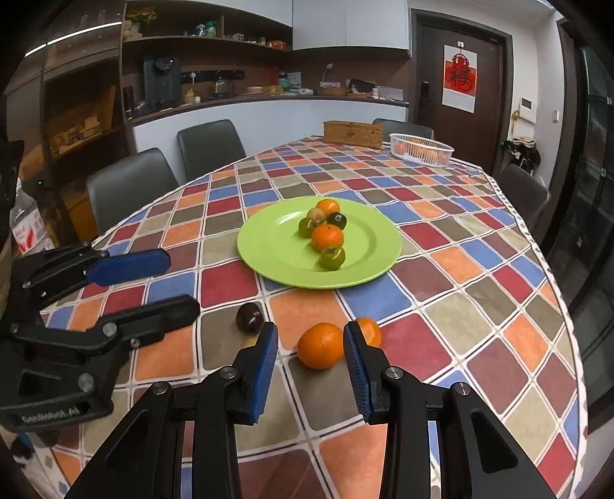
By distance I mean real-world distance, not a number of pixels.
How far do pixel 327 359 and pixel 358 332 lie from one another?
0.070 metres

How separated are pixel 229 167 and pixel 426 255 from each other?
613mm

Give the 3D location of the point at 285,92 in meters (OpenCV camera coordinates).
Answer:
(-0.243, -1.663, 1.843)

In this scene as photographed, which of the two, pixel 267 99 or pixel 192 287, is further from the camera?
pixel 267 99

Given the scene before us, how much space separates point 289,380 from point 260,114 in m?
1.632

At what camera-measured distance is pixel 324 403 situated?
15.9 cm

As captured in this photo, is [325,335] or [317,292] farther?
[317,292]

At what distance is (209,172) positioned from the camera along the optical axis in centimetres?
102.2

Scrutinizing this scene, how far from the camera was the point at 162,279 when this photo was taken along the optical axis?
267 millimetres

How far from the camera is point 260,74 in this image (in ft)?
5.440

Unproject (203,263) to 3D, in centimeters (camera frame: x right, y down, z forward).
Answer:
(-14.2, -0.1, 29.1)

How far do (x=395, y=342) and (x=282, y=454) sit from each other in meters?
0.138

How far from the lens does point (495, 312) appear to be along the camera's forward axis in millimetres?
218

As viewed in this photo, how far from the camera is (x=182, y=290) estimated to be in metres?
0.253

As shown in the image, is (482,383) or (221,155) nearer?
(482,383)

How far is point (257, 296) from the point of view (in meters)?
0.248

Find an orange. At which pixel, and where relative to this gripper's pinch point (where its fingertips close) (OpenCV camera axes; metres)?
(321, 346), offset (0.007, 0.023, 0.036)

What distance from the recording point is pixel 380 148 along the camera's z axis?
0.873 meters
